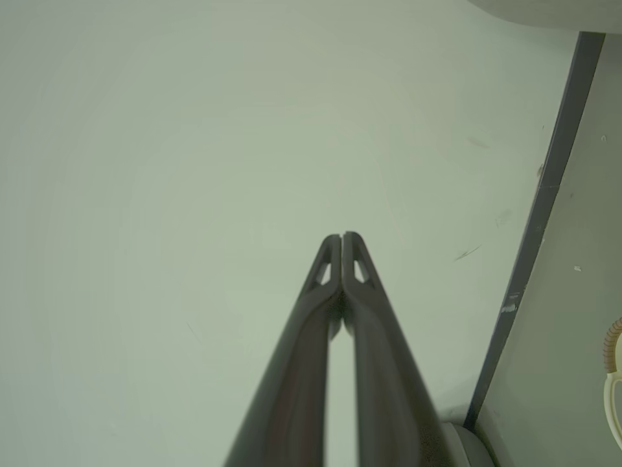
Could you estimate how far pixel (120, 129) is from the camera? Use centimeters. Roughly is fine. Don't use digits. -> Forty-seven centimetres
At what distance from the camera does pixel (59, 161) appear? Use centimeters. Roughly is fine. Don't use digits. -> Forty-eight centimetres
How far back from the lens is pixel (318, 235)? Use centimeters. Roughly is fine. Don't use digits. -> Sixty-three centimetres
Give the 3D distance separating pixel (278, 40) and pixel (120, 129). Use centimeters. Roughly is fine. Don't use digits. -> Twenty-six centimetres
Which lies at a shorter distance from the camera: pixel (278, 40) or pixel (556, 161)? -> Pixel (278, 40)
